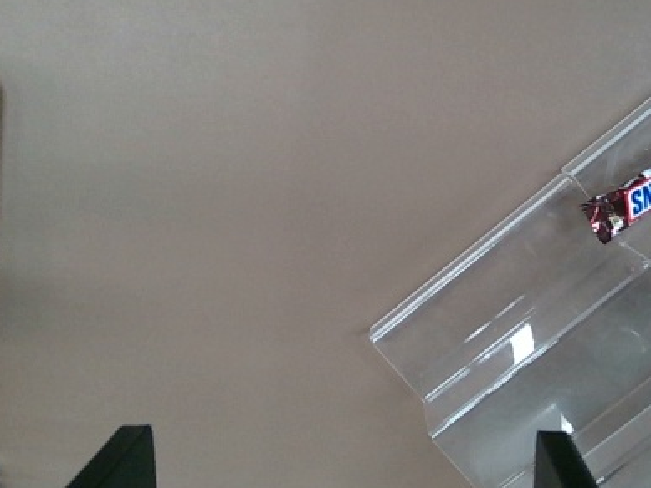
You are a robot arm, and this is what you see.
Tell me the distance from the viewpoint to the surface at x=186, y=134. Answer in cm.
59.2 cm
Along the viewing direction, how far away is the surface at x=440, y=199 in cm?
58.0 cm
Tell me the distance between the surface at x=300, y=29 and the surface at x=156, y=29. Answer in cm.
12.2 cm
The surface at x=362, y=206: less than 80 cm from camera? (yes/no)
Yes
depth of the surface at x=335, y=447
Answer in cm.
63.3 cm
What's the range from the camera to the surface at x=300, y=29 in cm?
56.1 cm
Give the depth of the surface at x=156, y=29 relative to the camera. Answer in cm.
57.6 cm
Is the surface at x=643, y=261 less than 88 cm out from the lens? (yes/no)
Yes
